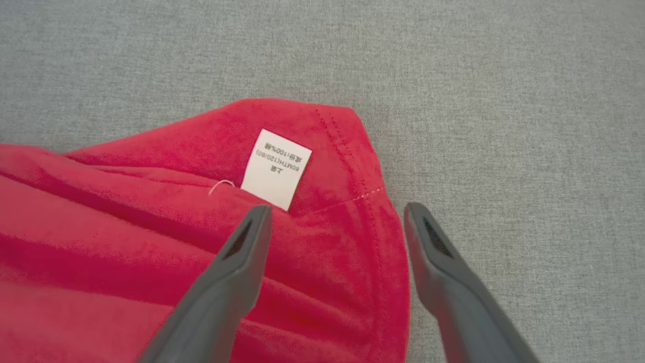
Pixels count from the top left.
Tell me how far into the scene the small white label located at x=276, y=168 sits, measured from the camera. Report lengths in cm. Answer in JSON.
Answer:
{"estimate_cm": 16.1}
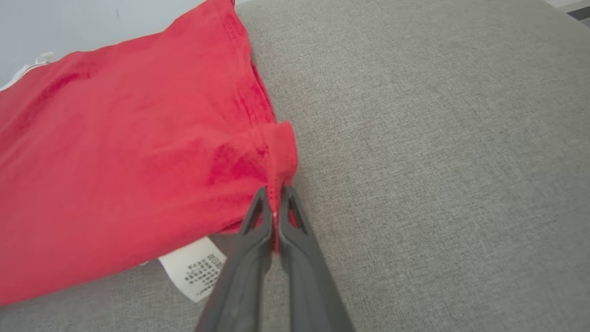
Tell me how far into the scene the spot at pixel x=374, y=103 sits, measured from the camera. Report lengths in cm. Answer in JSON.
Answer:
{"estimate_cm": 19.2}
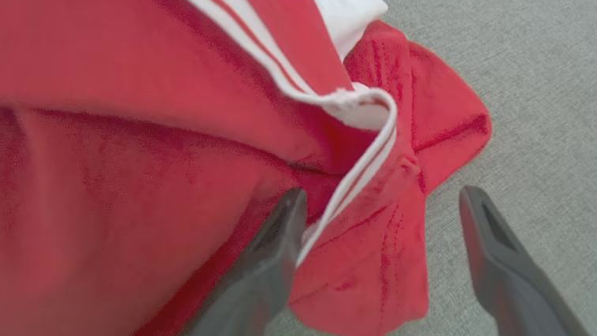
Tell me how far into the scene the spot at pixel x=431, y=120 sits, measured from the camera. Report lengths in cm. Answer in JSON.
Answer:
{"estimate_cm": 16.9}
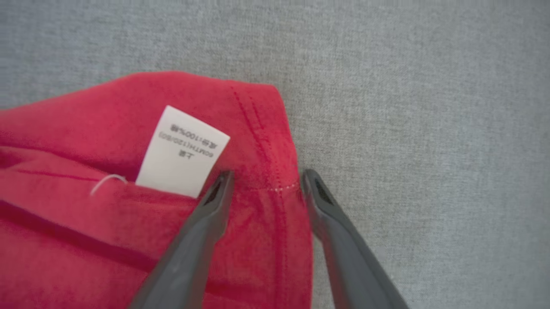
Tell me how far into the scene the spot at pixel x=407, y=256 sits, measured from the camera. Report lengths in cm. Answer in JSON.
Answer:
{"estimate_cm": 11.4}
